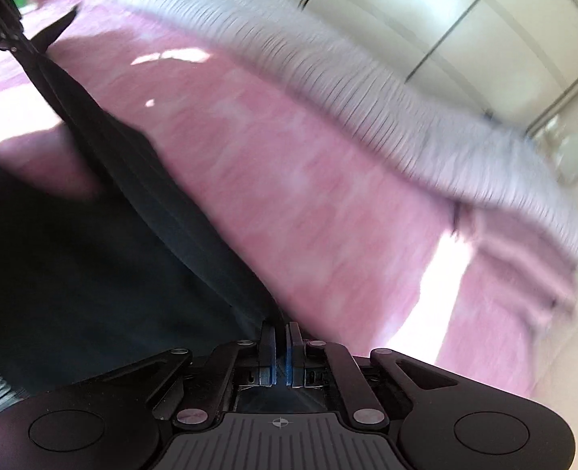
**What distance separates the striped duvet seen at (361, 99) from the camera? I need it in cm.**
62.1 cm

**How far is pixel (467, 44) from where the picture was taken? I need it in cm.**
139.6 cm

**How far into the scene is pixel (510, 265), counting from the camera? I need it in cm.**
60.0 cm

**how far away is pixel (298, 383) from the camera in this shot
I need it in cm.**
9.3 cm

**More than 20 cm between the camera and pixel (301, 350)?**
no

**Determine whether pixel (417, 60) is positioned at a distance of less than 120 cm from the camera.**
no

